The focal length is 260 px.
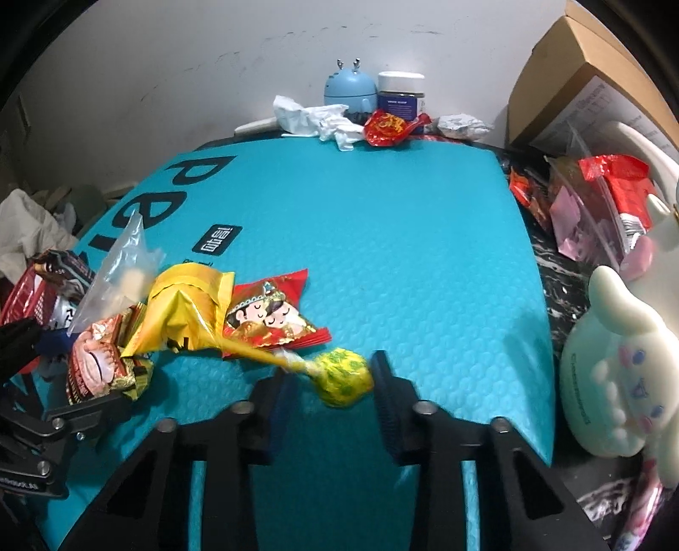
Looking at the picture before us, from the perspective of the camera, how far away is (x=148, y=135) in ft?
1.665

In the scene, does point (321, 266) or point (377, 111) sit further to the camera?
point (377, 111)

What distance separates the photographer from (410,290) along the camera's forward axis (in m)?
0.150

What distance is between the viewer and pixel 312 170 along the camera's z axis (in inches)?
10.47

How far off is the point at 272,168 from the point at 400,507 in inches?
13.08

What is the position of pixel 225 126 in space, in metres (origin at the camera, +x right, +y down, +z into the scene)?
(-0.239, -0.358, 0.457)

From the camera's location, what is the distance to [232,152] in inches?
14.12

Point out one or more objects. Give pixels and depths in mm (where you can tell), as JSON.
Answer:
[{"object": "white plush toy", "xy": [615, 373]}, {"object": "yellow-green lollipop", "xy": [344, 377], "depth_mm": 104}, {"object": "yellow packet", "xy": [187, 310], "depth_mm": 124}]

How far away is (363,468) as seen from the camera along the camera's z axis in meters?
0.094

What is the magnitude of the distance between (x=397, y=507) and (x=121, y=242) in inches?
8.28

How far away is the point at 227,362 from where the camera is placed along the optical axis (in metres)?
0.137

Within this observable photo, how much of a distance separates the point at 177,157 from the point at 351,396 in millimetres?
548

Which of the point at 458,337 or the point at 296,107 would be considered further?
the point at 296,107

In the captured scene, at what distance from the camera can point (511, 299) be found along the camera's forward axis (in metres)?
0.132

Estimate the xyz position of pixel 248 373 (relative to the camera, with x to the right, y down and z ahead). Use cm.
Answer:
(-4.6, 4.5, 13.2)

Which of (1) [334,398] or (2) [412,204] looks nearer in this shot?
(1) [334,398]

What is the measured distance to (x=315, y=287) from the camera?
16.2cm

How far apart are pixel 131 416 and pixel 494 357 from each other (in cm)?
21.8
